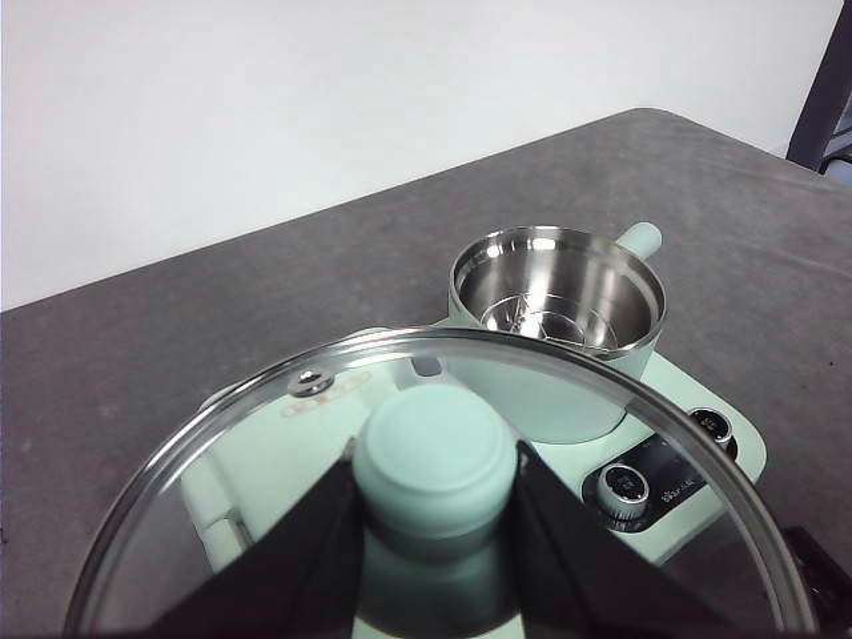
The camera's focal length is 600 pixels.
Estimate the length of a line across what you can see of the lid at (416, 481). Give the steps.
True span ≈ 15.3 cm
Opposite edges: (132, 481), (751, 481)
Span in pixels = 751 - 132 = 619 px
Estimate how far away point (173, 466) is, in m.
0.162
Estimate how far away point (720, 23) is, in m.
1.062
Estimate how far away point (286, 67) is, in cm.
66.5
